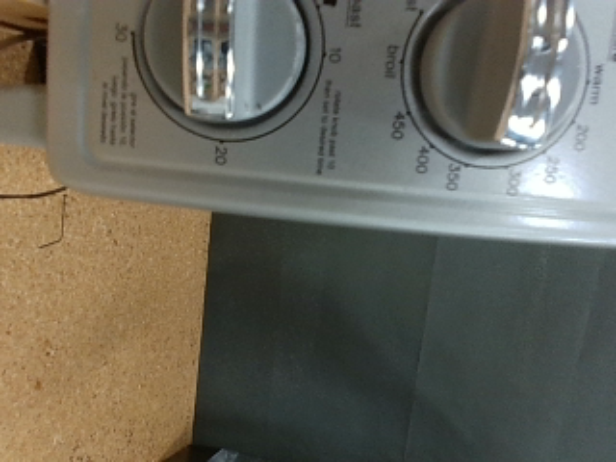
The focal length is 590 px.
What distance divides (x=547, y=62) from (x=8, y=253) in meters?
0.224

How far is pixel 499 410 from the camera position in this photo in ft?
1.660

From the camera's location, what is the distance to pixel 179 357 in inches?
18.97

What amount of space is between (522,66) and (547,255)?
385mm

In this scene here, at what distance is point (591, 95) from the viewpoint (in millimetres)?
138

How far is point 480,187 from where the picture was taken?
0.140 metres

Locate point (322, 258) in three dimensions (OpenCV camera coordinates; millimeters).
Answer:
(5, 26, 502)

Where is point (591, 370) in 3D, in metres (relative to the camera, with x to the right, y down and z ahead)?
(0.222, 0.115, 0.479)

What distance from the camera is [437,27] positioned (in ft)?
0.430

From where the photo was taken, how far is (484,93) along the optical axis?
123 mm

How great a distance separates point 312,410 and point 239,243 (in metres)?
0.166

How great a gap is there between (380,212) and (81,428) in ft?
0.879

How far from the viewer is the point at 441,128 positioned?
0.136m

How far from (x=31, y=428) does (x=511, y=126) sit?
0.267 meters

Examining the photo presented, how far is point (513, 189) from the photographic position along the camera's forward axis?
0.140 m

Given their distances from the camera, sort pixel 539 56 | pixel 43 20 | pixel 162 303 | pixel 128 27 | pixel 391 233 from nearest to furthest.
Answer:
pixel 539 56 < pixel 128 27 < pixel 43 20 < pixel 162 303 < pixel 391 233

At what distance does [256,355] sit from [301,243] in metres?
0.112

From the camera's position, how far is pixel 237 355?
531 millimetres

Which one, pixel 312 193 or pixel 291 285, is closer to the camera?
pixel 312 193

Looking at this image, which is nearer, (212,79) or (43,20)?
(212,79)

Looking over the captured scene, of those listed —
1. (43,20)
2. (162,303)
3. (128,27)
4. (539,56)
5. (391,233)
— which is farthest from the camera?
(391,233)

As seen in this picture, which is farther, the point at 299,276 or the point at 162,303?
the point at 299,276

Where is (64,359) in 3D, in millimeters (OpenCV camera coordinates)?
(-130, 67, 305)
